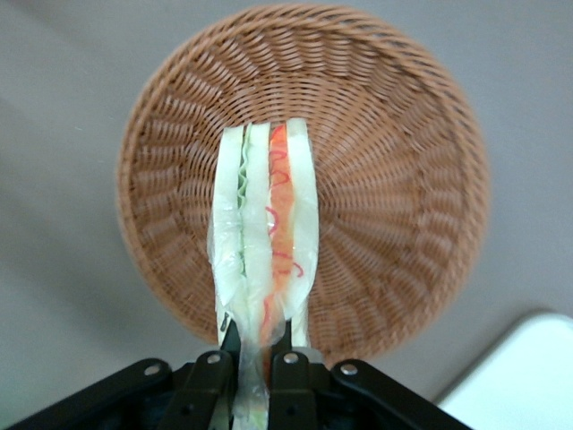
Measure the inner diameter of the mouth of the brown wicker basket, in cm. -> 26.7
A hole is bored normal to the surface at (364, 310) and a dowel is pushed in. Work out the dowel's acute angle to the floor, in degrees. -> 31
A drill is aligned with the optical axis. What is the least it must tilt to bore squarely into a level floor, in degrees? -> 15
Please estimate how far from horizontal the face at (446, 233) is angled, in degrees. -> 62
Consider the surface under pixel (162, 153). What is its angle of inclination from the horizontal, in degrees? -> 60
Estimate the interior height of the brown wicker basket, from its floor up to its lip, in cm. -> 4.6
